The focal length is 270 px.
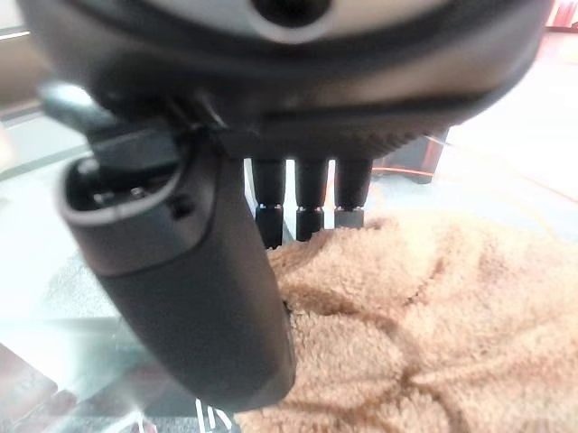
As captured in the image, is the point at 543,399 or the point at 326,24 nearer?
the point at 326,24

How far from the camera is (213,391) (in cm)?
6.6

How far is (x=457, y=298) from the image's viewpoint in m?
0.089

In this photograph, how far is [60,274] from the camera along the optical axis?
0.209 metres

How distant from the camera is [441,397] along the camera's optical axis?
80 millimetres

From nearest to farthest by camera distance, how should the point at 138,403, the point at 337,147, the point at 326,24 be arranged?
the point at 326,24, the point at 337,147, the point at 138,403

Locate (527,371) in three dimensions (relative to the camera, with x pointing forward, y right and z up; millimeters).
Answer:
(82, 74, -45)

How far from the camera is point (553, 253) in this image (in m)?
0.099

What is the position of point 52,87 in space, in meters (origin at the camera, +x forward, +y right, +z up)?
(0.046, -0.039, 0.023)

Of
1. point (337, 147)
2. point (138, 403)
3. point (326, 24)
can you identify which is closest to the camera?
point (326, 24)

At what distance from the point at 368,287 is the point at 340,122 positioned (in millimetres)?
53

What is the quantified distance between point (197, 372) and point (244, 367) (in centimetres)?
1.1

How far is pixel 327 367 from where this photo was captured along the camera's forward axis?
0.272 ft

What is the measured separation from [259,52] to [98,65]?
0.085 feet

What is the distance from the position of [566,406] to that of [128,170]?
12.7 cm

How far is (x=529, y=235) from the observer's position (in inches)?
4.02

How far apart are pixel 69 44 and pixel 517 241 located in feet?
0.448

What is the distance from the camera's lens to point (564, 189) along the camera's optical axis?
202 millimetres

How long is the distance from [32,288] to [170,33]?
250 mm

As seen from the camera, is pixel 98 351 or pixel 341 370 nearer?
pixel 341 370

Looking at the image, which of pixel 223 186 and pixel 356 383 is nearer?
pixel 223 186

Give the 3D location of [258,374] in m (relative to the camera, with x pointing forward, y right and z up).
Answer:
(0.068, -0.007, -0.037)

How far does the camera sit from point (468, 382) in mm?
81
